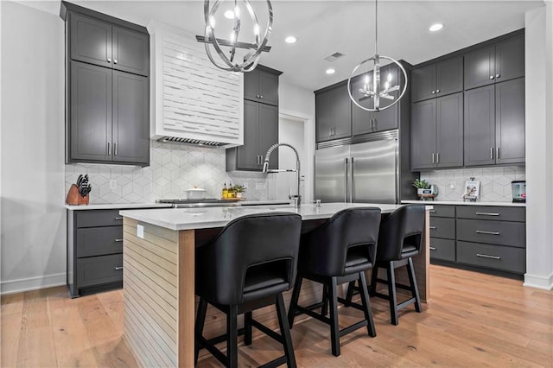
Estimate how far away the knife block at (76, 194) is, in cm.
329.9
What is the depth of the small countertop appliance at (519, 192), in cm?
377.7
